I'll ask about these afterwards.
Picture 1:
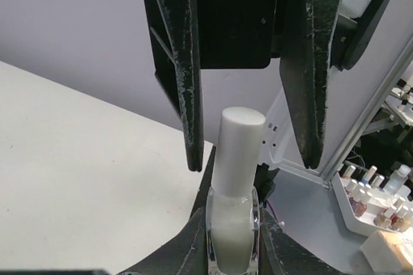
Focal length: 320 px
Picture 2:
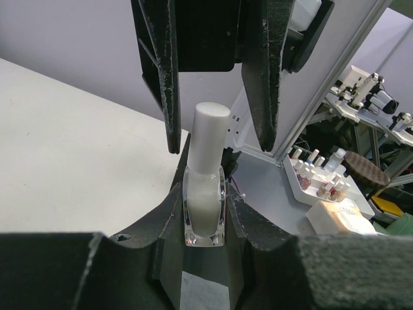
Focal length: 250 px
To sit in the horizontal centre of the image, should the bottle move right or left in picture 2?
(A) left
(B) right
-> A
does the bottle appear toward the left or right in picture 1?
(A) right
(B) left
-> A
